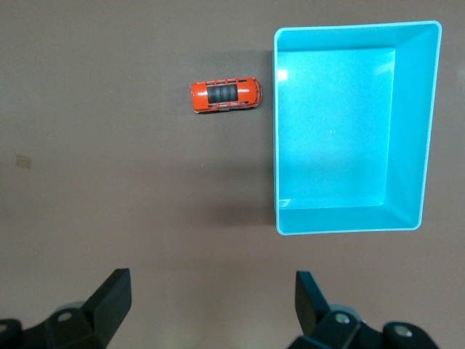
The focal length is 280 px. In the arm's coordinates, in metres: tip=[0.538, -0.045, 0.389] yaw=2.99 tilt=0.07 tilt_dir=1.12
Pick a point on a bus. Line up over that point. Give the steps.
Bus: at (226, 95)
Spot straight below the gripper: (230, 170)
Offset right in the picture: about -0.004 m
Offset up in the picture: about 0.136 m
Picture right, in the arm's axes = (cos(yaw), sin(yaw)) = (cos(2.99), sin(2.99)) = (-0.989, 0.151)
Picture up, in the arm's axes = (-sin(yaw), cos(yaw)) = (-0.151, -0.989)
Move = offset right * picture right + offset up * picture up = -0.004 * (-0.989, 0.151) + 0.136 * (-0.151, -0.989) = (-0.017, -0.135) m
Target = tip + move = (0.538, -0.045) + (-0.017, -0.135) = (0.521, -0.180) m
Length of the move = sqrt((-0.017)^2 + (-0.135)^2) = 0.136 m
Lined up before moving (within 0.02 m)? 0.136 >= 0.02, so no
